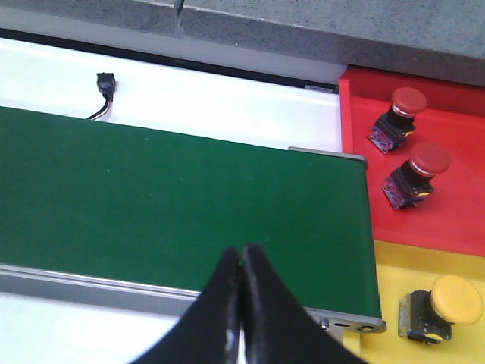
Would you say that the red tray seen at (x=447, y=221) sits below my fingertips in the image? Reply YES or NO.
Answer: NO
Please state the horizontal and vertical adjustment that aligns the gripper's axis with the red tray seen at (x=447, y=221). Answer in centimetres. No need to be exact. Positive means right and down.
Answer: [22, 12]
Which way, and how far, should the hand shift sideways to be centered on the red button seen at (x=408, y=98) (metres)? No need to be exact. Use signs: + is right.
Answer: 0.18
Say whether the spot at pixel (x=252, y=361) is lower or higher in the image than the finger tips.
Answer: lower
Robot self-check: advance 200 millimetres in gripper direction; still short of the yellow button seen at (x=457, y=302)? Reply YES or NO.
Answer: NO
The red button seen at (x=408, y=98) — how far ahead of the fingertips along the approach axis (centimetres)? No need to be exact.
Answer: 32
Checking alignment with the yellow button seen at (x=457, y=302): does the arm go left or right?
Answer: right
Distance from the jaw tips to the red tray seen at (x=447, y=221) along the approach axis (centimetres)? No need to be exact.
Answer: 27
